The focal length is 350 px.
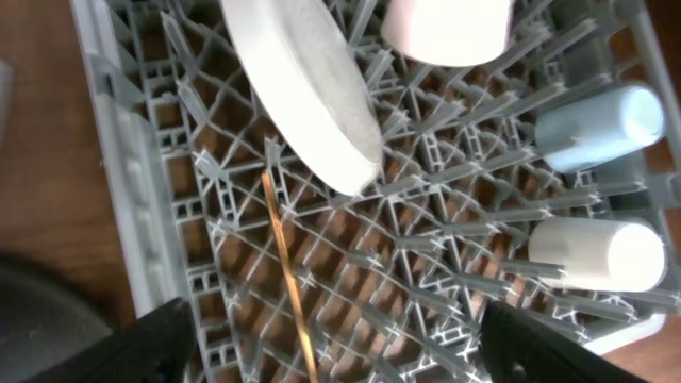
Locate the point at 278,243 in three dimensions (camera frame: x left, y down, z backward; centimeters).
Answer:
(5.4, 4.8, -31.6)

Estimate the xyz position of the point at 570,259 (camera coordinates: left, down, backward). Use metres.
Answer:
(-0.214, 0.062, -0.314)

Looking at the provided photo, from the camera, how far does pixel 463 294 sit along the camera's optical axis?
0.352 metres

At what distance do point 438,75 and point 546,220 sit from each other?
194 mm

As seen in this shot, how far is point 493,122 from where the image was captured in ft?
1.275

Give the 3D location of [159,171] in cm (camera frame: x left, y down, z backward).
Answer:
(15.3, -1.7, -29.5)

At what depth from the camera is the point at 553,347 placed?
6.7 centimetres

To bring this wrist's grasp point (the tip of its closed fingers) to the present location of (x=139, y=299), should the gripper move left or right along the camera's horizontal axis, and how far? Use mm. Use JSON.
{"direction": "left", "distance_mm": 128}

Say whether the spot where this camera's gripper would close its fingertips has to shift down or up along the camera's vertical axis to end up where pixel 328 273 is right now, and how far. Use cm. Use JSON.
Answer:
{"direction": "down", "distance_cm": 4.8}

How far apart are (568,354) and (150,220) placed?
27.4 centimetres

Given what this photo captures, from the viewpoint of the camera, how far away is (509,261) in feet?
1.159

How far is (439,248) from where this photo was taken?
350 millimetres

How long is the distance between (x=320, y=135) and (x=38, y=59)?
311 mm

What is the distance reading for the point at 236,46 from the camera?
7.05 inches

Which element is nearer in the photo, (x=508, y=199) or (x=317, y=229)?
(x=317, y=229)

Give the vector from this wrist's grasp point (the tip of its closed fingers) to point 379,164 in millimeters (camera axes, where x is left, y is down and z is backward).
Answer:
(-32, -55, -166)

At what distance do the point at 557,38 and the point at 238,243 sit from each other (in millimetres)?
393

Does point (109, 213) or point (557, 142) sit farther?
point (557, 142)

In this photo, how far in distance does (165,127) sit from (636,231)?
428 millimetres

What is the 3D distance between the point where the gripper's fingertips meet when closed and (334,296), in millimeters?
256

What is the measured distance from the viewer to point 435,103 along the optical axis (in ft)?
1.222

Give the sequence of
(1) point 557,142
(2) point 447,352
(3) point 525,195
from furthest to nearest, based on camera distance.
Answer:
(3) point 525,195
(1) point 557,142
(2) point 447,352

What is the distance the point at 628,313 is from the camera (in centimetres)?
29.8

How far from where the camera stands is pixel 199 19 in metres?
0.342

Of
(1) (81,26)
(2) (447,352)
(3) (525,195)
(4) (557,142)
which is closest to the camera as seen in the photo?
(1) (81,26)

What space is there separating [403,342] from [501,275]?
0.130 m

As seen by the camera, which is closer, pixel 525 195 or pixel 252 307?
pixel 252 307
